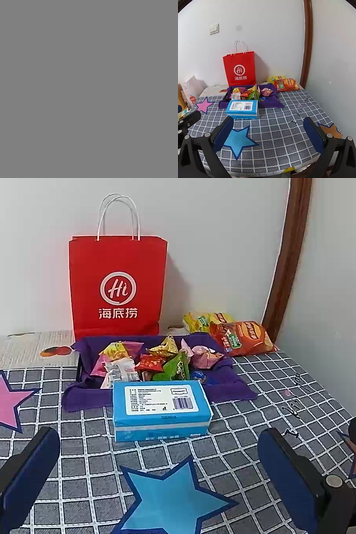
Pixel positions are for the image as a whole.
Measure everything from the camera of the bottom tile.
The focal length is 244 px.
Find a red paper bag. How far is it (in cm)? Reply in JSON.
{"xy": [117, 288], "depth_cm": 55.2}
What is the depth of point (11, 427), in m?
0.366
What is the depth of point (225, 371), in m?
0.528
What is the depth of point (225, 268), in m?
0.725
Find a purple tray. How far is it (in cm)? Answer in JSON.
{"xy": [226, 387], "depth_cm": 47.6}
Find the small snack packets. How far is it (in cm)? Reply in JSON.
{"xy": [147, 363], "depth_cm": 49.0}
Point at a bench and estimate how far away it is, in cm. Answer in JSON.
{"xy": [84, 482], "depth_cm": 30.7}
